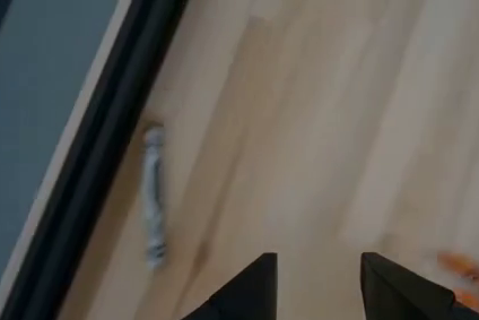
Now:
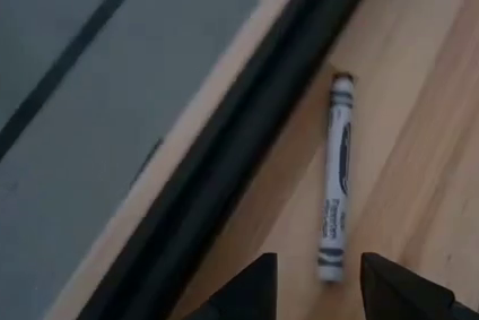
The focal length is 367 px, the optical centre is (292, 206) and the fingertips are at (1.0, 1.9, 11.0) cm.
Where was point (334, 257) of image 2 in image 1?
[158, 251]
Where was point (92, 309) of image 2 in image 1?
[9, 305]
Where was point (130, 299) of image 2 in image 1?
[33, 296]
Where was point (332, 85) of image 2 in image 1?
[144, 134]
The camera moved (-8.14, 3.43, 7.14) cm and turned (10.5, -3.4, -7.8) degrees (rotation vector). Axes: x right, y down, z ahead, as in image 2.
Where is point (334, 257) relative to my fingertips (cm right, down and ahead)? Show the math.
In image 1: (158, 251)
Lens distortion: small
With the camera's turn undone = (158, 251) rotated by (-10.5, 3.4, 7.8) degrees = (168, 302)
Disparity in x = 168 − 334 = -166 px
Pixels from centre = 168 − 292 = -124 px
Depth = (focal length × move right − pixels from centre × move ahead) ÷ disparity = (367 × (-8.14) − (-124) × 7.14) ÷ (-166) = (-2987.38 − (-885.36)) ÷ (-166) = -2102.02 ÷ (-166) = 12.7 cm
Right of the camera = (x − centre x) × depth ÷ focal length = (334 − 292) × 12.7 ÷ 367 = 1.5 cm
Down from the camera = (y − centre y) × depth ÷ focal length = (257 − 206) × 12.7 ÷ 367 = 1.8 cm
Offset = (right, down, depth) − fingertips = (1.5, 1.8, 12.7) − (1.0, 1.9, 11.0) = (0.5, -0.1, 1.7) cm
Between the fingers? no
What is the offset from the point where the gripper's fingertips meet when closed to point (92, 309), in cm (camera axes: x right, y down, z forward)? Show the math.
In image 1: (9, 305)
Lens distortion: too large to triangulate
Depth by eye ≈ 11.1 cm
Right of the camera = (x − centre x) × depth ÷ focal length = (92 − 292) × 11.1 ÷ 367 = -6.0 cm
Down from the camera = (y − centre y) × depth ÷ focal length = (309 − 206) × 11.1 ÷ 367 = 3.1 cm
Offset = (right, down, depth) − fingertips = (-6.0, 3.1, 11.1) − (1.0, 1.9, 11.0) = (-7.0, 1.2, 0.1) cm
Between the fingers? no
